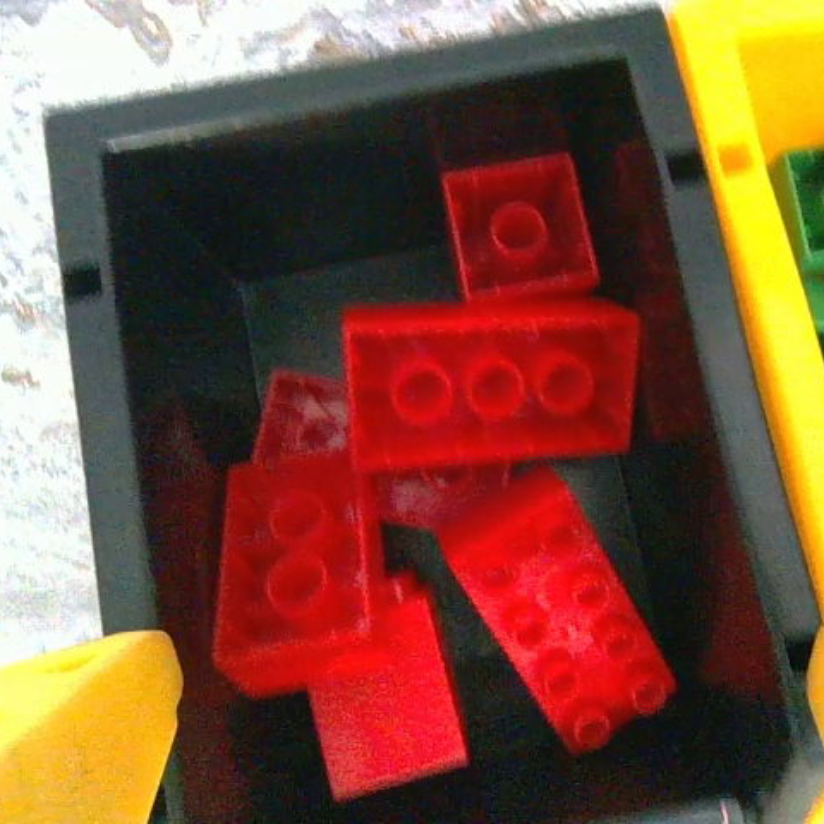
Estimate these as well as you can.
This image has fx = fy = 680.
With the gripper as reference, the black container at pixel (79, 344) sits to the left.
Seen from the hand camera, aiming at the black container at pixel (79, 344) calls for a shift up.
The approach-axis offset between the TCP and the black container at pixel (79, 344) is 4.2 centimeters.
